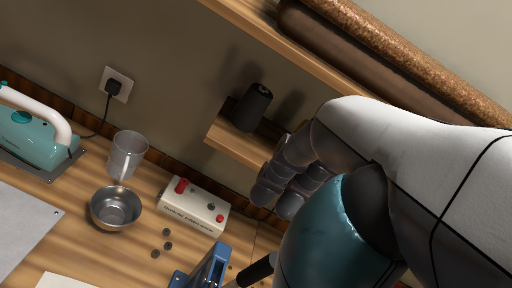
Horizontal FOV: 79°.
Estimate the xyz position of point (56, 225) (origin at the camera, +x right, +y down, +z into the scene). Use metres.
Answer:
(-0.454, 0.186, 0.707)

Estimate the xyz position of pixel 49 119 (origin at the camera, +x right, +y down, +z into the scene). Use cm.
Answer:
(-48.6, -5.8, 73.1)

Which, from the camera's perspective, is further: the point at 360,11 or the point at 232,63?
the point at 232,63

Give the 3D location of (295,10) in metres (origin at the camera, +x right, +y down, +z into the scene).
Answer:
(0.062, -0.209, 0.486)

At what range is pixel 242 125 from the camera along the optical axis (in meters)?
0.713

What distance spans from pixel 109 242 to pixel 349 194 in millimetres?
780

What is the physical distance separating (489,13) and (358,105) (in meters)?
0.728

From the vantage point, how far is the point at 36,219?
682mm

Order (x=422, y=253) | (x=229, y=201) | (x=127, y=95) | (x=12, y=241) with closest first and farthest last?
(x=422, y=253) → (x=12, y=241) → (x=127, y=95) → (x=229, y=201)

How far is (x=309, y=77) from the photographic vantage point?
2.546ft

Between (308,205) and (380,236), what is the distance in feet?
0.082

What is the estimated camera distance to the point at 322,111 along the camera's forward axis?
151mm

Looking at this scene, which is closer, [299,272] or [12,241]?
[299,272]

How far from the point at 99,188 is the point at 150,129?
21.9 cm

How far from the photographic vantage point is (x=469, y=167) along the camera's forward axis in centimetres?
7.2

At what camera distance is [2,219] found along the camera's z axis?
0.649 meters

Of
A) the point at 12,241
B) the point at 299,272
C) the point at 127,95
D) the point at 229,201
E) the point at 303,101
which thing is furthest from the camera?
the point at 229,201

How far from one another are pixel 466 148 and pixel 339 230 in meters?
0.040

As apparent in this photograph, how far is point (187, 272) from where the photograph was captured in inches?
31.02

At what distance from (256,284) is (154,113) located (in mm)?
567

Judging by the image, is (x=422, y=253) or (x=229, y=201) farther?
(x=229, y=201)

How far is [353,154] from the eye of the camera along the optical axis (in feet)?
0.357

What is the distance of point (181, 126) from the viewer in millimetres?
913
